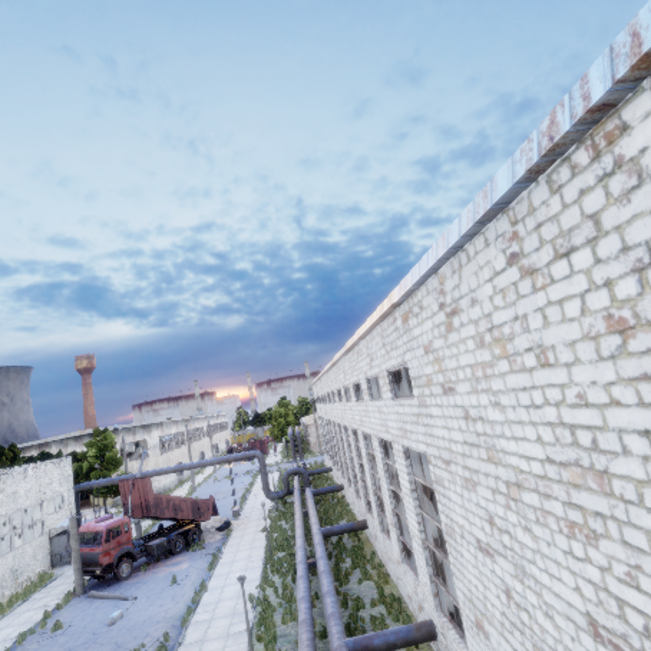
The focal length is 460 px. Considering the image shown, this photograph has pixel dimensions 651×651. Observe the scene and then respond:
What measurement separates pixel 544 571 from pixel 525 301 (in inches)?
167

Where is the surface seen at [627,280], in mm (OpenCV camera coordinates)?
(2927, -442, 4472)

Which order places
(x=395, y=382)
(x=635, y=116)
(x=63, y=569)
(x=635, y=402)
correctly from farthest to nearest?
(x=63, y=569) → (x=395, y=382) → (x=635, y=402) → (x=635, y=116)

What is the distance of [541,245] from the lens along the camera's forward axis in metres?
5.75

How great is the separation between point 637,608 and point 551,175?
4.95m

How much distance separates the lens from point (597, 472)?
547 centimetres

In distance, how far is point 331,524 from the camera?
107 feet

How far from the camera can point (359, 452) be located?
28.4m

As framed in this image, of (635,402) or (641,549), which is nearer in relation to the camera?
(635,402)

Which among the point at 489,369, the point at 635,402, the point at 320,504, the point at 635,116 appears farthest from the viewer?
the point at 320,504

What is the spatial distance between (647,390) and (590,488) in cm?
179

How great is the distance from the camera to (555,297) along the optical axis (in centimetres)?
565

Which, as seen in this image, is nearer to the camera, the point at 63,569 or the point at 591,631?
the point at 591,631

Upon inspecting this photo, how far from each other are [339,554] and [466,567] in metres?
18.0

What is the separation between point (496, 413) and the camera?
25.8 feet

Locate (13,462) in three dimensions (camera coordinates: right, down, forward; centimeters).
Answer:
(-3111, 1362, 4581)

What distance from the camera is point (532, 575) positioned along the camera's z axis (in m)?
7.59

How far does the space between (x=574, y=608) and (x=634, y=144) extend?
20.0ft

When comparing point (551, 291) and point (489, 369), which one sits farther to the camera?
point (489, 369)

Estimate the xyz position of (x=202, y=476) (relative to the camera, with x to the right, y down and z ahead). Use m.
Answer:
(-20.51, 25.20, 77.10)

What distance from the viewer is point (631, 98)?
4035 mm

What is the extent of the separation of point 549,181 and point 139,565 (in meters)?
36.0

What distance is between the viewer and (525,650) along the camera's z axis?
839 cm
